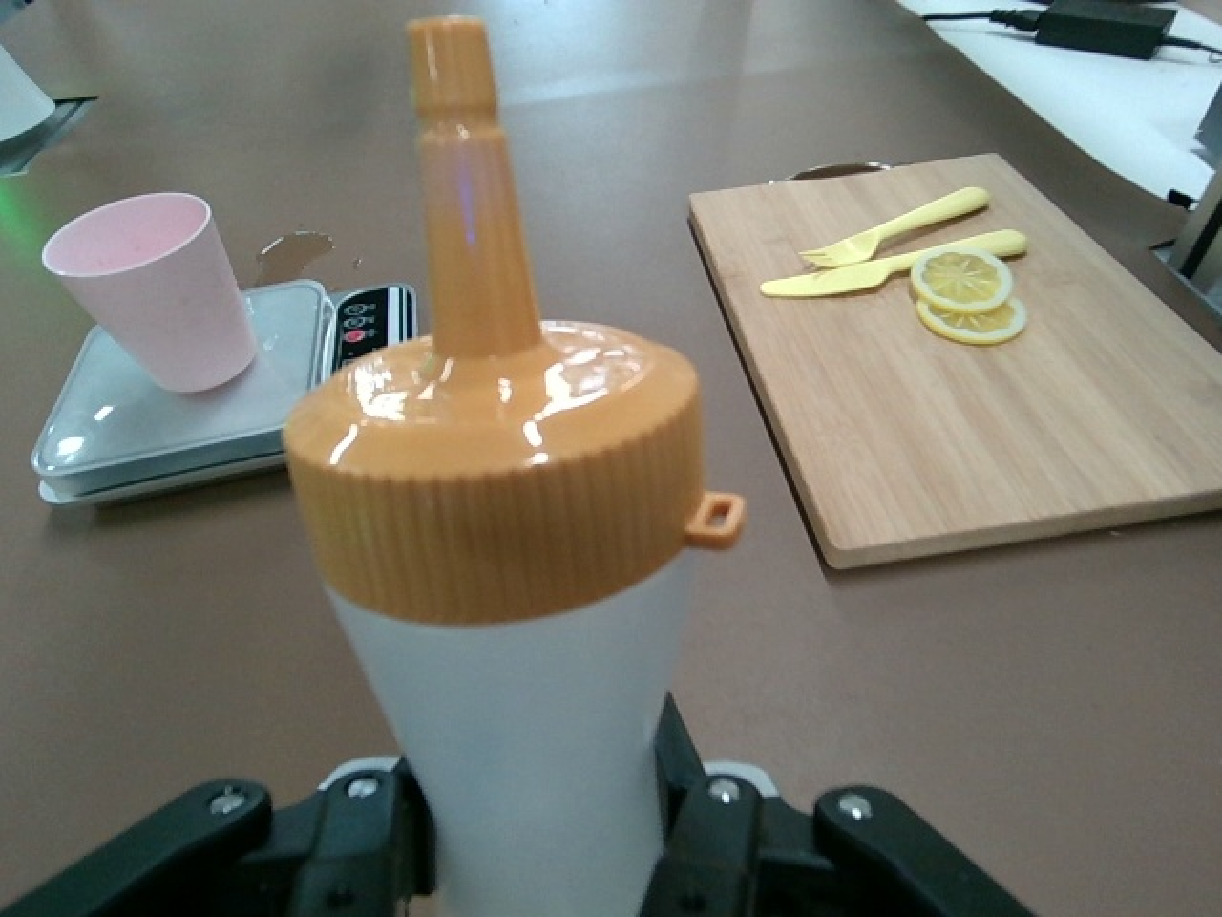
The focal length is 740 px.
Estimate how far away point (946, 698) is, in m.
0.293
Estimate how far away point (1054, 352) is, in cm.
39.8
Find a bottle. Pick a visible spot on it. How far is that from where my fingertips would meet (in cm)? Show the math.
Where the fingertips would meet: pixel (567, 731), depth ≈ 16.4 cm
Bottle: pixel (506, 505), depth ≈ 7.6 cm
Ahead = object depth - fingertip depth = 7.6 - 16.4 = -8.8 cm
Right of the fingertips ≈ 0.0 cm
Down from the fingertips ≈ -5.5 cm
Straight-line distance = sqrt(ahead^2 + right^2 + down^2) = sqrt((-8.8)^2 + 0.0^2 + (-5.5)^2) = 10.4 cm
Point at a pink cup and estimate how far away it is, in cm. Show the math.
Position in the image: (167, 329)
Edges: (115, 204), (184, 390)
Size in the image = sqrt((184 - 115)^2 + (390 - 204)^2) = 198 px
Physical size ≈ 10.0 cm
Depth = focal length * physical size / size in the image = 740 * 10.0 / 198 = 37.4 cm
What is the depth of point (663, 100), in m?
0.710
